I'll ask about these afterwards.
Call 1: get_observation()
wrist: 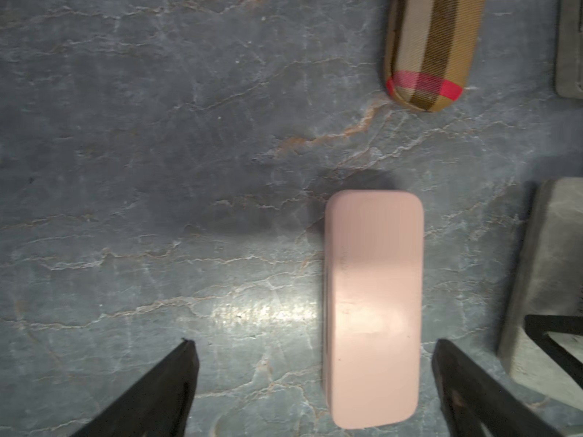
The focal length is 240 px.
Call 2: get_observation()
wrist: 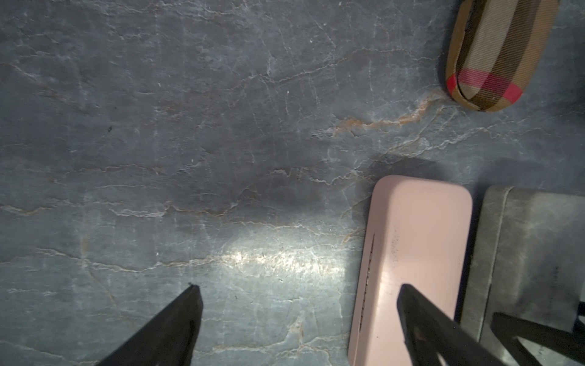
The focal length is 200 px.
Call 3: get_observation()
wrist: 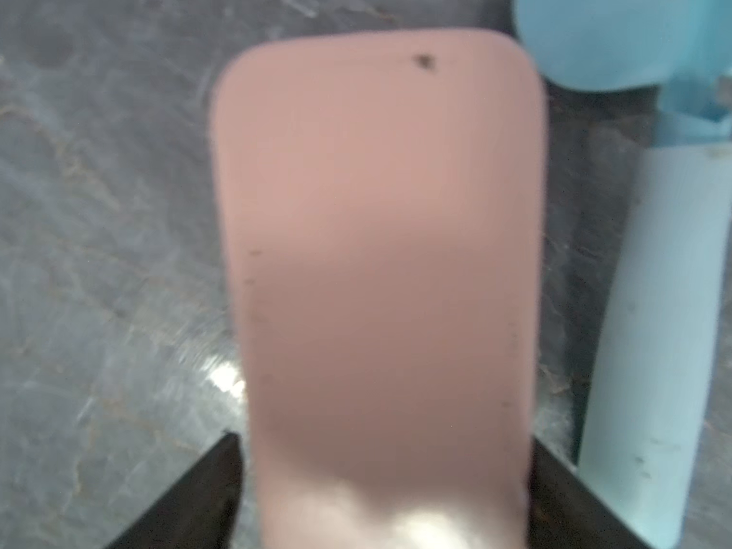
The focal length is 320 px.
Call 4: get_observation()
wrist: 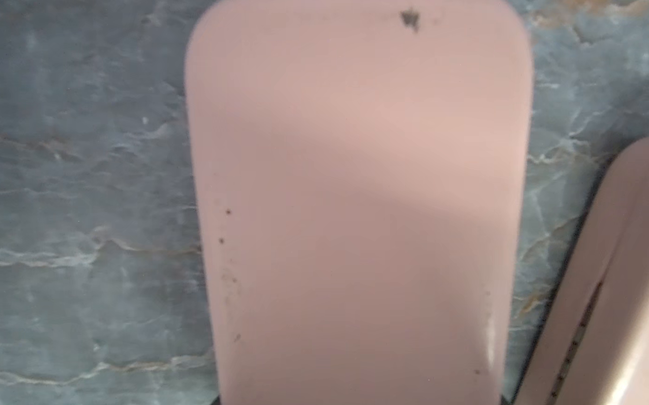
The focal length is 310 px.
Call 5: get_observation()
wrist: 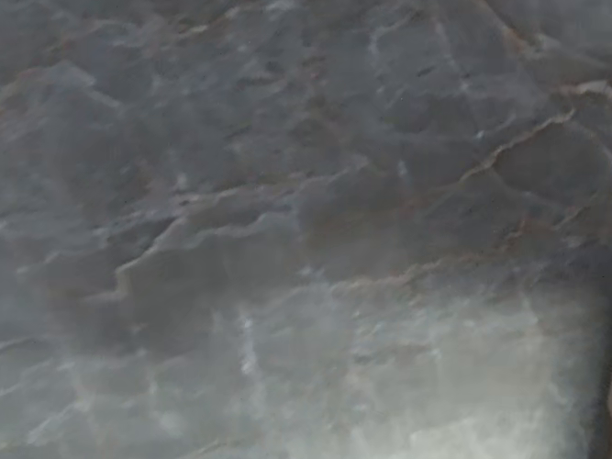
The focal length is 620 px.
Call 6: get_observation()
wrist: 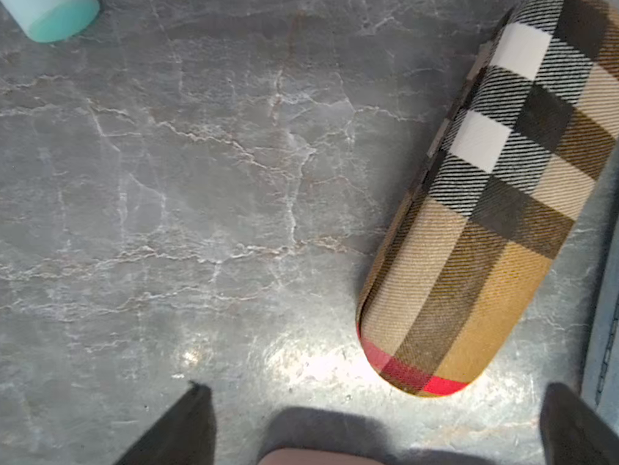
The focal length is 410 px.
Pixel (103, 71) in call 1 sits 0.172 metres from the camera.
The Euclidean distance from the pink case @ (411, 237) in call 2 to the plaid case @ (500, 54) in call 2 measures 0.131 metres.
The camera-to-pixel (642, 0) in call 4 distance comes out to 0.087 metres.
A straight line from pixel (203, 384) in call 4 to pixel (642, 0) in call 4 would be 0.176 metres long.
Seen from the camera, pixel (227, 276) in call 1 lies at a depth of 0.189 metres.
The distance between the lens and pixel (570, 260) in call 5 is 0.116 metres.
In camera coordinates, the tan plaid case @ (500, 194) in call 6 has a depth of 0.138 metres.
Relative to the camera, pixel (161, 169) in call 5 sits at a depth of 0.130 metres.
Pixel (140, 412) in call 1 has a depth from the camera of 0.069 metres.
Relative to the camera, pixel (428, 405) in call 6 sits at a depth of 0.206 metres.
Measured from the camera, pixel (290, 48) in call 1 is 0.179 metres away.
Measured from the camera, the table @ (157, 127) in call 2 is 0.147 metres away.
